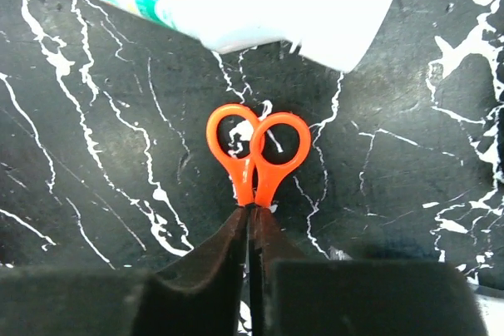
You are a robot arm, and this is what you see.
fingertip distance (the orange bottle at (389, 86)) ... not in frame
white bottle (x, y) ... (249, 7)
